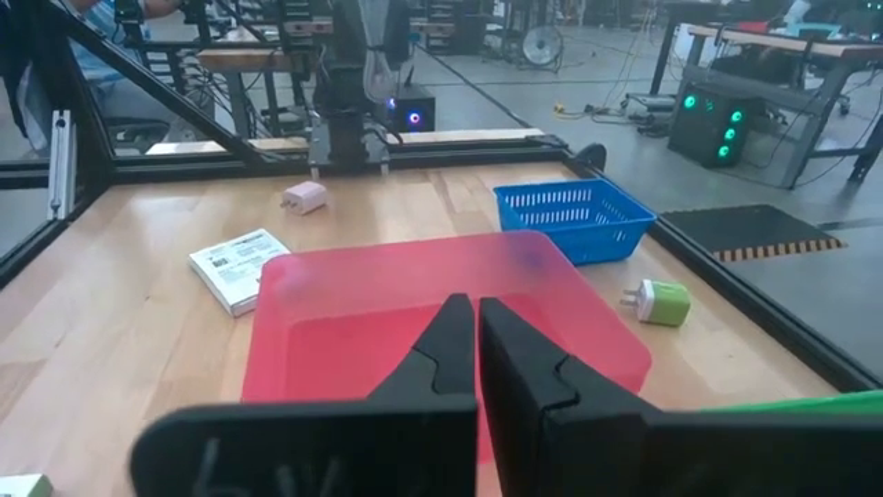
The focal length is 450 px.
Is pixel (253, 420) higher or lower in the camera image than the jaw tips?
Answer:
lower
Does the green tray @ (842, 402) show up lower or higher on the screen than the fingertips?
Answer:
lower
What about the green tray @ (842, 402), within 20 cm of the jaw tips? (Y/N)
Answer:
N
